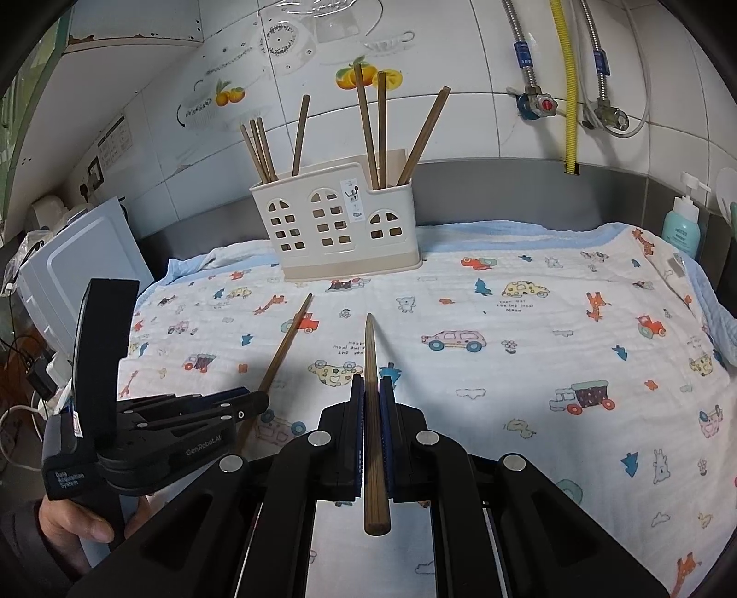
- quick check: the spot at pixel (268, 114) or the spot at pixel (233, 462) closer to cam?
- the spot at pixel (233, 462)
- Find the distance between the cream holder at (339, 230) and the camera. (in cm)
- 32.6 cm
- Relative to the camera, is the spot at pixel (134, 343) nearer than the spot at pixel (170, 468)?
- no
